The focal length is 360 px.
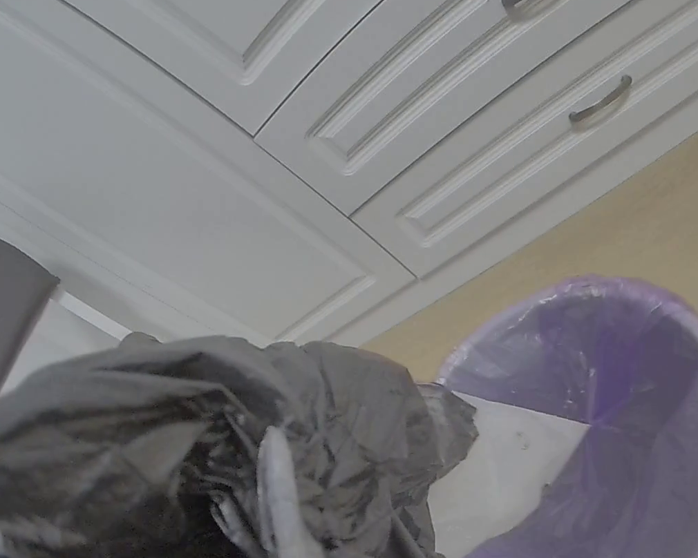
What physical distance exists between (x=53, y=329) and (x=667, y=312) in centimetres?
110.2

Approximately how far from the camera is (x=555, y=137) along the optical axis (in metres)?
0.460

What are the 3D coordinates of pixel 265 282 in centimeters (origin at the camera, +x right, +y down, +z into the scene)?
(-15.2, 0.5, 64.9)

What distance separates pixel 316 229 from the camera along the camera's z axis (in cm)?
57.4

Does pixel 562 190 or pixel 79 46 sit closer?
pixel 79 46

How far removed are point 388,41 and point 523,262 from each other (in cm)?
41.2

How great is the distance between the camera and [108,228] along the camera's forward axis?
0.557 metres

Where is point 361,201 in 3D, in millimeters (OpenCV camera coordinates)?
(19, -116, 537)

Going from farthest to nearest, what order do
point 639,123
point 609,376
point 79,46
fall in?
1. point 639,123
2. point 79,46
3. point 609,376

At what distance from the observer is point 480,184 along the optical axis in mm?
517

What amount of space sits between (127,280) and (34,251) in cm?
21.6

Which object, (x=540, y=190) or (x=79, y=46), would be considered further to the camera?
(x=540, y=190)

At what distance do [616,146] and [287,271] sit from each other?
1.903ft

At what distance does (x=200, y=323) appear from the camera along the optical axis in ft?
2.386

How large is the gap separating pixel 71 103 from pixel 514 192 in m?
0.671

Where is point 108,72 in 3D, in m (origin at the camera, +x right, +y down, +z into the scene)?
(-0.316, -0.283, 0.387)

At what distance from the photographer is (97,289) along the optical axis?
655 mm

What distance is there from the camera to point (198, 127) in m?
0.453

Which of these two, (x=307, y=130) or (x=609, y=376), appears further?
(x=307, y=130)

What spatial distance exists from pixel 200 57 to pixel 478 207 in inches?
17.67

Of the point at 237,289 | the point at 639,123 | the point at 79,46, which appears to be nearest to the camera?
the point at 79,46

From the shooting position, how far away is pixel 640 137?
450mm

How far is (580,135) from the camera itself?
0.458 m
